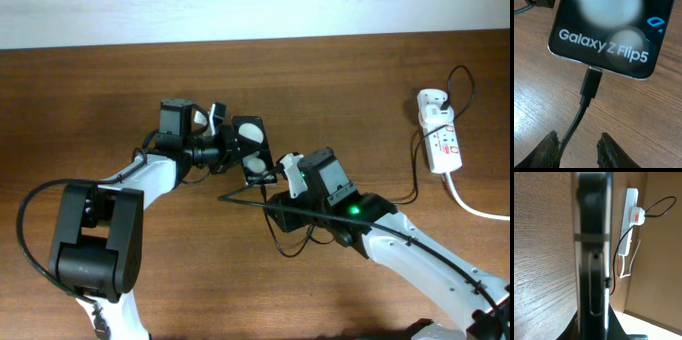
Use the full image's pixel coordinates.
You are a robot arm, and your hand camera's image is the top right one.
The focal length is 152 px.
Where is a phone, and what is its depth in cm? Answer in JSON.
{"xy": [609, 32], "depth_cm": 9.8}
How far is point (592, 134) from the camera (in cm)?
19.8
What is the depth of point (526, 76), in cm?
26.2
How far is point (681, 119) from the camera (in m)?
0.16
